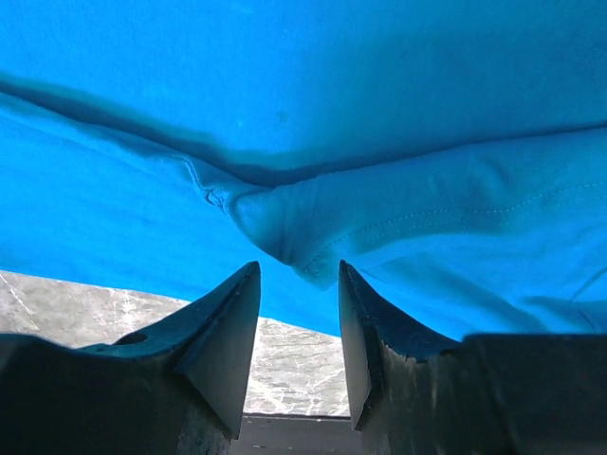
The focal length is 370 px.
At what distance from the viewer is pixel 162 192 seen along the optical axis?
159mm

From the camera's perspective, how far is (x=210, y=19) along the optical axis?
0.11m

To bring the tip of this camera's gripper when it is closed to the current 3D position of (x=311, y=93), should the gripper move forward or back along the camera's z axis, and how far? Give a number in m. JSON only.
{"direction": "back", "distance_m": 0.024}

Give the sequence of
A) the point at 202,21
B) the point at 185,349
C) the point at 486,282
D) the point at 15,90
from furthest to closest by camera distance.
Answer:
the point at 486,282
the point at 15,90
the point at 202,21
the point at 185,349

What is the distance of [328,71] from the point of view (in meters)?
0.12

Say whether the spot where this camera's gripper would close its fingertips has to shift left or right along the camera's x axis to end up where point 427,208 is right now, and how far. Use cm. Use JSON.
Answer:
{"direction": "right", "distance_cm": 4.9}

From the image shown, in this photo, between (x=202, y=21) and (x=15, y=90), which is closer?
(x=202, y=21)

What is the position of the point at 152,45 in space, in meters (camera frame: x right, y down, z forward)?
(-0.052, -0.058, 0.120)

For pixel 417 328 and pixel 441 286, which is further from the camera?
pixel 441 286

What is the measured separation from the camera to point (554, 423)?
0.096ft

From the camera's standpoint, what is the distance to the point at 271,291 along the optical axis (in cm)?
19.8

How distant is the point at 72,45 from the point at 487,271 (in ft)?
0.60

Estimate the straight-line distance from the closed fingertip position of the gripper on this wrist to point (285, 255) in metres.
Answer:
0.01

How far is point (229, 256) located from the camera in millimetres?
183

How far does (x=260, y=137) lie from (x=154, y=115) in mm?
40

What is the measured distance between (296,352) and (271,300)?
5.9cm

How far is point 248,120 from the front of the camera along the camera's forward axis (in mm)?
134

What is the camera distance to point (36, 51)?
125 millimetres

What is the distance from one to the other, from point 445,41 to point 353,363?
9.7cm

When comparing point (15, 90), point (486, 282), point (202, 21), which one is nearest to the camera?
point (202, 21)

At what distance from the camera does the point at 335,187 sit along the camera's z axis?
0.467ft

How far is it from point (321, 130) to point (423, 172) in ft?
0.13

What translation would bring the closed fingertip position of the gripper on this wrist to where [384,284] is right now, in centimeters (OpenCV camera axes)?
(4.0, 1.0, 2.9)

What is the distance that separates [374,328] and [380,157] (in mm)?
75

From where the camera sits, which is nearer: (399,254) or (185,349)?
(185,349)

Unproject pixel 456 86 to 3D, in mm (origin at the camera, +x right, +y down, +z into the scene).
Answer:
(47, -45, 119)

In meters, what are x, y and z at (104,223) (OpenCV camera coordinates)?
(-0.096, -0.001, 0.173)
